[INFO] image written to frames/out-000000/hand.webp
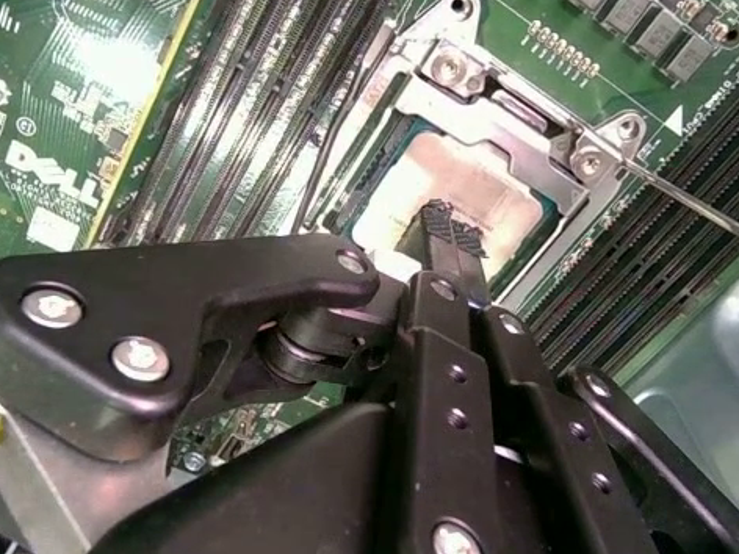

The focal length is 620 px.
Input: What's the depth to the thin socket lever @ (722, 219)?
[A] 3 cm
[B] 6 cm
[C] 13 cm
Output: [C] 13 cm
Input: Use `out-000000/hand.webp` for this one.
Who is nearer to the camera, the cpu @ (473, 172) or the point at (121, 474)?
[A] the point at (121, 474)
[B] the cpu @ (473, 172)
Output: [A] the point at (121, 474)
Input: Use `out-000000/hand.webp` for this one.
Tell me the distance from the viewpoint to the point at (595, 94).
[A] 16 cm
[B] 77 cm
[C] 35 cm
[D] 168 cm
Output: [A] 16 cm
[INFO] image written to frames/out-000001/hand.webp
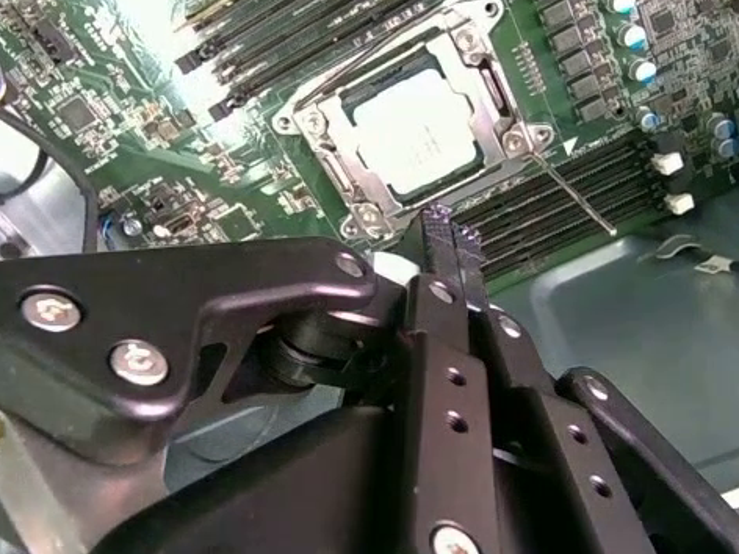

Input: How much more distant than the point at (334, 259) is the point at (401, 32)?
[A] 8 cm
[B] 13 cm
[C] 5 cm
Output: [B] 13 cm
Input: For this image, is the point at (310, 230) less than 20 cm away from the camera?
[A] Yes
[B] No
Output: [B] No
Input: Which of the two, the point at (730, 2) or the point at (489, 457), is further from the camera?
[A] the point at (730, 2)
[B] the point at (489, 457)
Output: [A] the point at (730, 2)
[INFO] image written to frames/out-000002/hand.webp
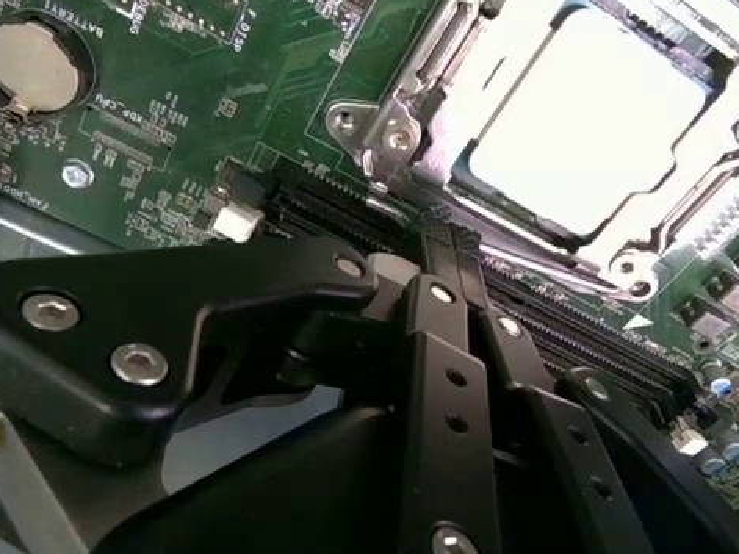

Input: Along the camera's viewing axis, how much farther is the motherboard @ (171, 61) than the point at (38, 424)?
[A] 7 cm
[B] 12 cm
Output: [A] 7 cm
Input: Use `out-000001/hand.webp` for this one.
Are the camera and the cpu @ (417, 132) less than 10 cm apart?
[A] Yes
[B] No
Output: [B] No
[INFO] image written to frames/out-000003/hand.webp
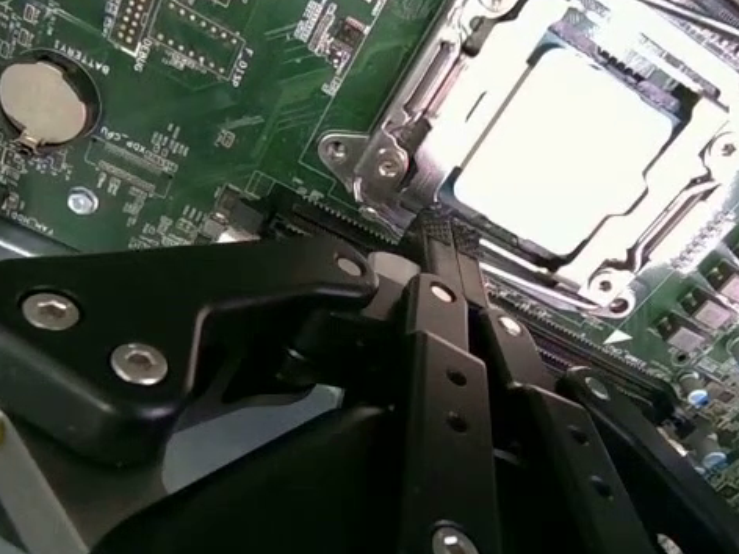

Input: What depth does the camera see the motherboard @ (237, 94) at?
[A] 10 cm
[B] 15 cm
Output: [B] 15 cm
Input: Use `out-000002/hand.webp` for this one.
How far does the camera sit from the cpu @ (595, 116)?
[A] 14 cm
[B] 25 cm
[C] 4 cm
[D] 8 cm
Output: [A] 14 cm
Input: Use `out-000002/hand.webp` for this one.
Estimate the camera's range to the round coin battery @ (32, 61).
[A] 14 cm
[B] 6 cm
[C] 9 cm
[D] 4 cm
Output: [A] 14 cm
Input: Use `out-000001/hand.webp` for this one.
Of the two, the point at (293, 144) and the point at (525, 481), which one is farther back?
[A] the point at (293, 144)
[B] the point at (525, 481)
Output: [A] the point at (293, 144)
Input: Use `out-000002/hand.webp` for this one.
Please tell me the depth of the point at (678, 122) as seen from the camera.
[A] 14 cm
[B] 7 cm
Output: [A] 14 cm
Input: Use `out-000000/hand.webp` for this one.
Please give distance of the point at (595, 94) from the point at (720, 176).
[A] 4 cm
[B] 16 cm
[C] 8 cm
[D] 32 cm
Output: [A] 4 cm
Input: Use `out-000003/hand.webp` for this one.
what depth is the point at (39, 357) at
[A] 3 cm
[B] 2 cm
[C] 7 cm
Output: [C] 7 cm
